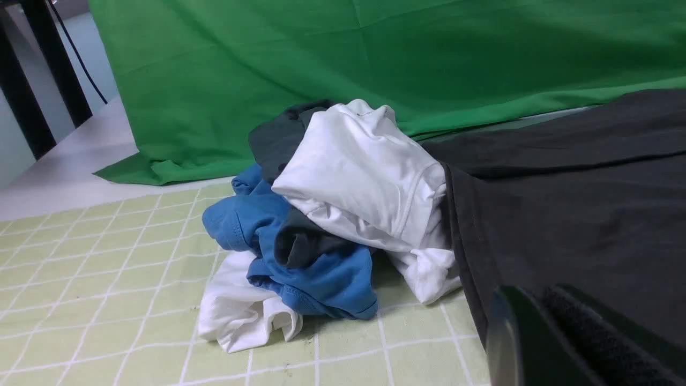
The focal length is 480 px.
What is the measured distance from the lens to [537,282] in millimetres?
354

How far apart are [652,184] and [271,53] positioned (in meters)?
0.436

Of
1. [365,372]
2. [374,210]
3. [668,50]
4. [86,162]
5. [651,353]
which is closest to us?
[651,353]

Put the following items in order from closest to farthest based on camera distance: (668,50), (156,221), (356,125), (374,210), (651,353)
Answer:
(651,353) < (374,210) < (356,125) < (156,221) < (668,50)

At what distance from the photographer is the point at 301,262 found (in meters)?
0.334

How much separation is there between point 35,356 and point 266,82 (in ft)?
1.279

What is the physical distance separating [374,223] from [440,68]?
0.331 metres

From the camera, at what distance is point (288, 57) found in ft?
1.978

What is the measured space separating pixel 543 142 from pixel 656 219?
6.97 inches

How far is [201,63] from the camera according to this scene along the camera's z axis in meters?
0.607

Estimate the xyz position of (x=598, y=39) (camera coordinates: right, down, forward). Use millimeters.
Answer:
(320, -201, 614)

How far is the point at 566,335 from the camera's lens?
9.5cm

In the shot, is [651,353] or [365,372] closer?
[651,353]

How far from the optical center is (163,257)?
46.9cm

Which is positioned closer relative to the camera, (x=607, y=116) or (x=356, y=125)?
(x=356, y=125)

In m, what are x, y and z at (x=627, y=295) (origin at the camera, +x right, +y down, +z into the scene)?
(0.193, 0.066, 0.332)

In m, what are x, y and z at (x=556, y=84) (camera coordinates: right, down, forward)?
(0.279, -0.151, 0.642)

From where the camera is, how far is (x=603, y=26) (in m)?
0.607

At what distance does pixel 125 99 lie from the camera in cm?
62.7

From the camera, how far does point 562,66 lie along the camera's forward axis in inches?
24.81

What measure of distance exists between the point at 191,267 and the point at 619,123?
0.496 m

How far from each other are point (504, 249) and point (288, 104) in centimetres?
36.0
